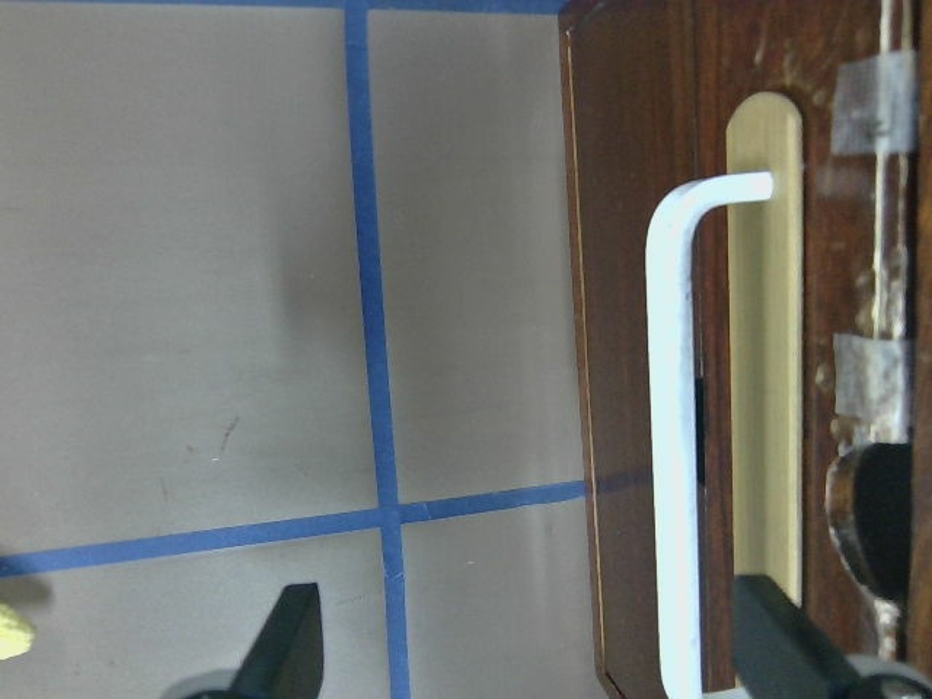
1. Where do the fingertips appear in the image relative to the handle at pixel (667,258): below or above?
Below.
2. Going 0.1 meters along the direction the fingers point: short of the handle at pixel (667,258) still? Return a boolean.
False
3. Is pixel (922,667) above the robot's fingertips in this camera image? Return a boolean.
False.
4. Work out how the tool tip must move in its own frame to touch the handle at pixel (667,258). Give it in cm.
4.6 centimeters right, 8.0 centimeters up, 5.1 centimeters forward.
